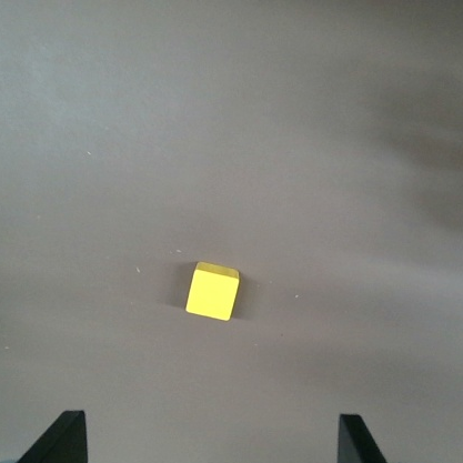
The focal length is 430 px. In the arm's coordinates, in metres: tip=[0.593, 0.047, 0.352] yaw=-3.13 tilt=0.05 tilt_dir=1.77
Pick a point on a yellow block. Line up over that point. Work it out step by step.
Yellow block: at (213, 288)
Going straight down, the gripper lands at: (229, 274)
Error right in the image ~ -0.016 m
Error up in the image ~ -0.014 m
Image right, in the arm's axes = (cos(yaw), sin(yaw)) = (cos(-3.13), sin(-3.13)) = (-1.000, -0.012)
Image up, in the arm's axes = (-sin(yaw), cos(yaw)) = (0.012, -1.000)
Move = error right * image right + error up * image up = -0.016 * (-1.000, -0.012) + (-0.014) * (0.012, -1.000) = (0.016, 0.014) m
New position = tip + move = (0.593, 0.047) + (0.016, 0.014) = (0.609, 0.061) m
Length of the move = sqrt(0.016**2 + 0.014**2) = 0.021 m
Already lined up (within 0.02 m)? 0.021 >= 0.02, so no
